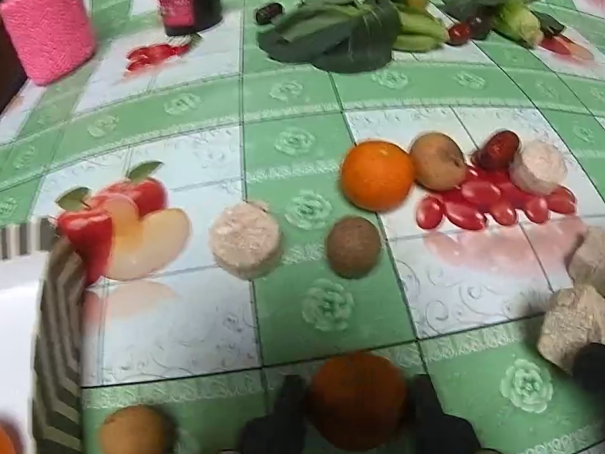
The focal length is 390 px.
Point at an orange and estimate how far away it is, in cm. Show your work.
Position in the image: (376, 171)
Endpoints: (344, 159), (408, 191)
Size in the image = sqrt((408 - 344)**2 + (191 - 159)**2) = 72 px
Physical size ~ 3.0 cm
Distance from the camera = focal length * physical size / size in the image = 390 * 3.0 / 72 = 16.2 cm
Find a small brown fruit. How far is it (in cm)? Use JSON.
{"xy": [440, 167], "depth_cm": 16.4}
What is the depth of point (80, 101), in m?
0.221
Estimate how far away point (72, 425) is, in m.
0.108
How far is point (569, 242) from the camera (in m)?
0.173
